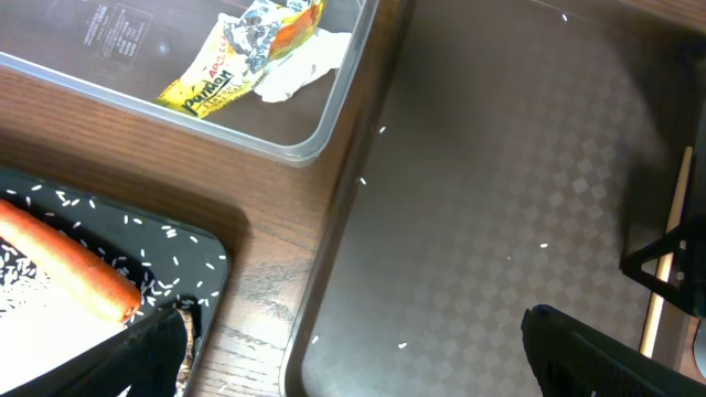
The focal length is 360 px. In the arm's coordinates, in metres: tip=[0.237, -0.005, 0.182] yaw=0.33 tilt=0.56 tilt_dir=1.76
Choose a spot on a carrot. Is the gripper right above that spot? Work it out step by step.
Carrot: at (72, 265)
Going straight down, the gripper lands at: (332, 265)
Error right in the image ≈ -0.181 m
Error up in the image ≈ 0.002 m
Image right, in the arm's axes = (cos(yaw), sin(yaw)) = (cos(0.33), sin(0.33)) = (0.946, 0.324)
Image up, in the arm's axes = (-sin(yaw), cos(yaw)) = (-0.324, 0.946)
Move = error right × image right + error up × image up = -0.181 × (0.946, 0.324) + 0.002 × (-0.324, 0.946) = (-0.172, -0.057) m
Target = tip + move = (0.237, -0.005) + (-0.172, -0.057) = (0.065, -0.062) m
Length of the move = √((-0.172)² + (-0.057)²) = 0.181 m
Lined up (within 0.02 m)? 0.181 ≥ 0.02, so no
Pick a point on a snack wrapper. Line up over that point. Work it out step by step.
Snack wrapper: at (250, 40)
Going straight down, the gripper lands at: (332, 265)
Error right in the image ≈ -0.061 m
Error up in the image ≈ 0.161 m
Image right, in the arm's axes = (cos(yaw), sin(yaw)) = (cos(0.33), sin(0.33)) = (0.946, 0.324)
Image up, in the arm's axes = (-sin(yaw), cos(yaw)) = (-0.324, 0.946)
Move = error right × image right + error up × image up = -0.061 × (0.946, 0.324) + 0.161 × (-0.324, 0.946) = (-0.110, 0.133) m
Target = tip + move = (0.237, -0.005) + (-0.110, 0.133) = (0.127, 0.128) m
Length of the move = √((-0.110)² + 0.133²) = 0.173 m
Lined up to begin with (within 0.02 m)? 0.173 ≥ 0.02, so no
